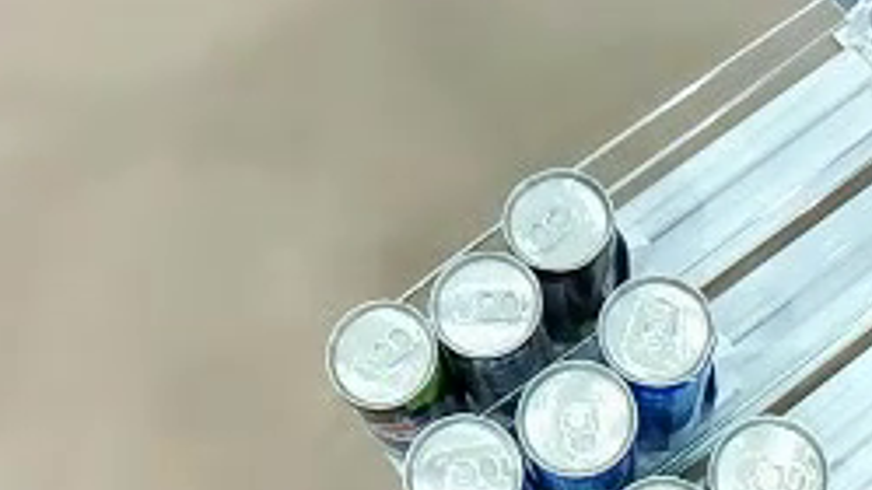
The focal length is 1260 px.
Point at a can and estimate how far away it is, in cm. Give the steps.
Pixel: (579, 411)
Edge pixels: (526, 457), (635, 421)
Size in pixels = sqrt((635 - 526)^2 + (457 - 421)^2) = 115 px
Actual size: about 4.9 cm
Distance from the camera = focal length * actual size / size in pixels = 1260 * 4.9 / 115 = 53.7 cm
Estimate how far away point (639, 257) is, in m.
0.70
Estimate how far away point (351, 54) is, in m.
0.76
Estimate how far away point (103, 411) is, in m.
0.69
